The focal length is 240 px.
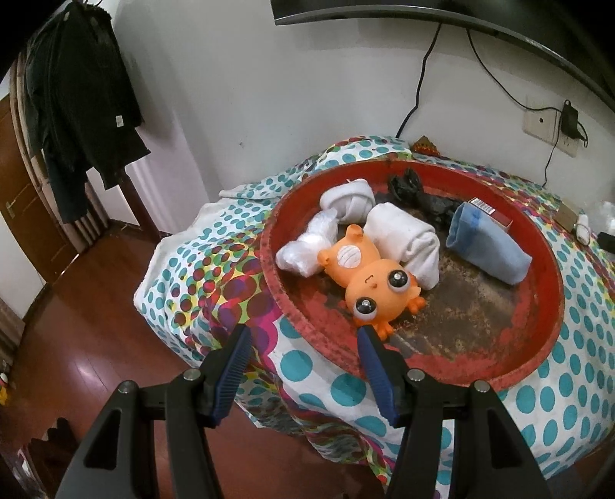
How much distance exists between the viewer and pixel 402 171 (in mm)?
314

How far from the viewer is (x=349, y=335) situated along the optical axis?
0.174 metres

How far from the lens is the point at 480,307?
16.9 cm

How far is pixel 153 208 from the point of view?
1.155 meters

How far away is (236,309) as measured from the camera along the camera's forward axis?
8.07 inches

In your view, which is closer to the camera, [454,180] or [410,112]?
[454,180]

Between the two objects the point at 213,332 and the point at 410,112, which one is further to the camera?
the point at 410,112

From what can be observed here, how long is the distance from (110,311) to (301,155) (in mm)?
1324

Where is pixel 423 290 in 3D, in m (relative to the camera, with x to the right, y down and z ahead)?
(0.108, 0.024, 0.193)

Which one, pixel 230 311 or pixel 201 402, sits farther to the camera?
pixel 230 311

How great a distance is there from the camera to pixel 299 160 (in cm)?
59.7

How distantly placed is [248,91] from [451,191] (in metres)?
0.547

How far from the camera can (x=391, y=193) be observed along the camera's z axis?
288 mm

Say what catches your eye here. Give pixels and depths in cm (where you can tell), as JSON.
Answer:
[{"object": "blue cloth", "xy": [488, 250], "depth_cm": 17.2}, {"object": "small red box", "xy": [496, 215], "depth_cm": 21.1}, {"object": "orange toy", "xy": [369, 284], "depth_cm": 15.5}, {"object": "dark coat", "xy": [77, 108]}, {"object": "wooden floor", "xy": [77, 326]}]

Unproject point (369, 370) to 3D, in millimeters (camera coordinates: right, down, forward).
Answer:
(29, 46, 92)

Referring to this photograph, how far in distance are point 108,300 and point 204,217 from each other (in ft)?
3.637

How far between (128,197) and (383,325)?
0.982 metres

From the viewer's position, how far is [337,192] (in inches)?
9.60
